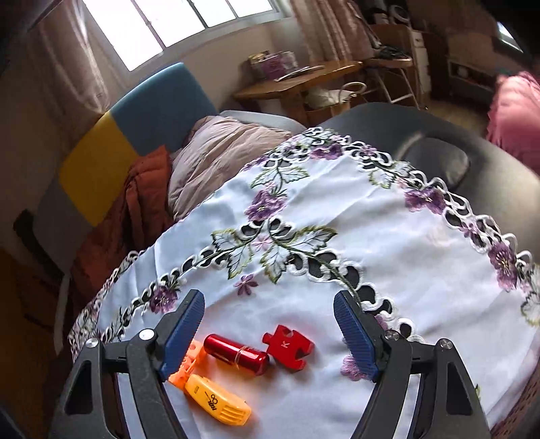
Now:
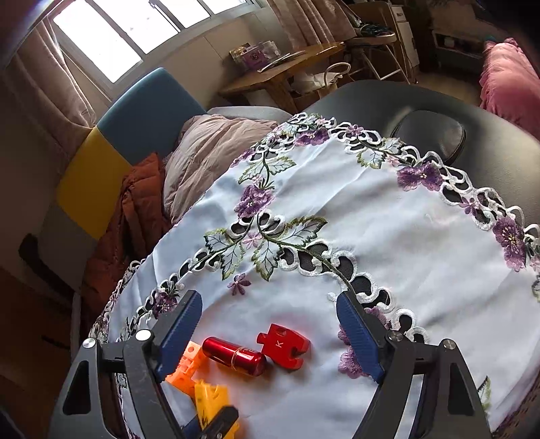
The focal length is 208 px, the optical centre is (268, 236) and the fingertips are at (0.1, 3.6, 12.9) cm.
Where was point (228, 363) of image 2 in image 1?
[231, 361]
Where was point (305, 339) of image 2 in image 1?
[310, 341]
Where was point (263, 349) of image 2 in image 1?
[268, 349]
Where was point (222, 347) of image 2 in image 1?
[225, 346]
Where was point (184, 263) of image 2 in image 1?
[188, 258]
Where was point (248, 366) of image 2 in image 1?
[251, 365]
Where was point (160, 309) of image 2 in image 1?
[158, 302]
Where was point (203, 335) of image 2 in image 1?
[204, 332]
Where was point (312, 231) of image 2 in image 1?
[321, 240]
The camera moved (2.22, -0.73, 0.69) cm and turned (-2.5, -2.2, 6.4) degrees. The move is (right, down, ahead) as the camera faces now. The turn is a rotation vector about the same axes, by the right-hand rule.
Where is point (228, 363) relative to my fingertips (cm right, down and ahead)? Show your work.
Same point in image 1: (231, 361)
Lens distortion: too large to triangulate
Depth by eye ≈ 16.5 cm
Right of the camera ≈ -3.7 cm
Down from the camera ≈ 11.8 cm
Offset = (right, down, depth) - fingertips = (-3.7, 11.8, 16.5) - (0.1, 3.6, 12.9) = (-3.8, 8.2, 3.6) cm
Between the fingers? no
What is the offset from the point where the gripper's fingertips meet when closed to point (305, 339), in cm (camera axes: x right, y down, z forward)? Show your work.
Same point in image 1: (310, 341)
Lens distortion: too large to triangulate
Depth by eye ≈ 15.6 cm
Right of the camera ≈ 3.0 cm
Down from the camera ≈ 8.6 cm
Offset = (right, down, depth) - fingertips = (3.0, 8.6, 15.6) - (0.1, 3.6, 12.9) = (2.9, 5.0, 2.7) cm
Between the fingers? no
